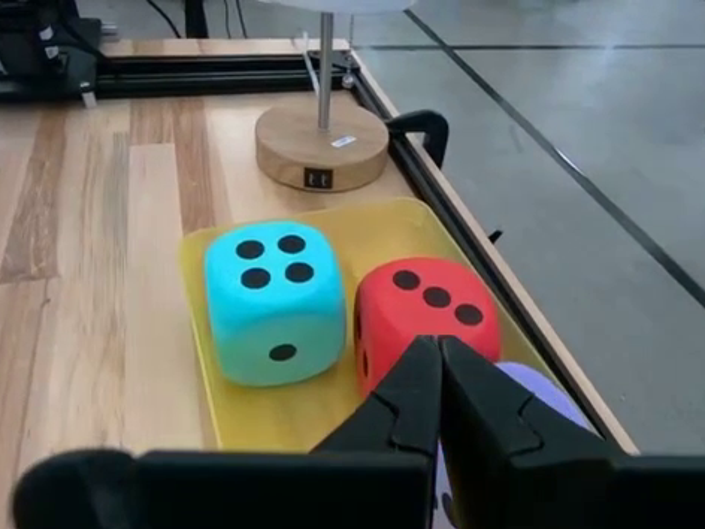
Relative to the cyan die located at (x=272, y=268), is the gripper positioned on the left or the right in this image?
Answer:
right
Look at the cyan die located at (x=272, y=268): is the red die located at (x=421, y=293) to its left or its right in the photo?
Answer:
right
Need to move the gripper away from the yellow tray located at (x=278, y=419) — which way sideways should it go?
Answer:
right
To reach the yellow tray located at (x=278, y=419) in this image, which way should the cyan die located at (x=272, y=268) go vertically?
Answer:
down
